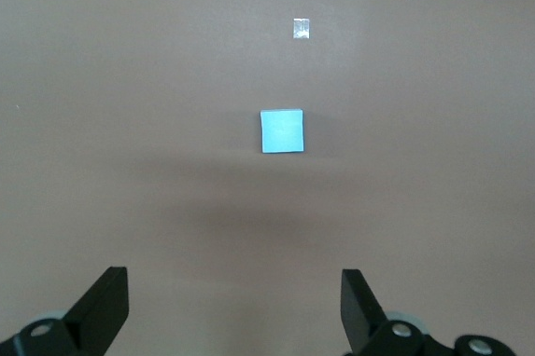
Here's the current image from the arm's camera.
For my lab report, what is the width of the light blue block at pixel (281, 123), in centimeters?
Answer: Approximately 6 centimeters.
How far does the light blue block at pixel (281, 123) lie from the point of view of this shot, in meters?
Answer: 0.53 meters, roughly.
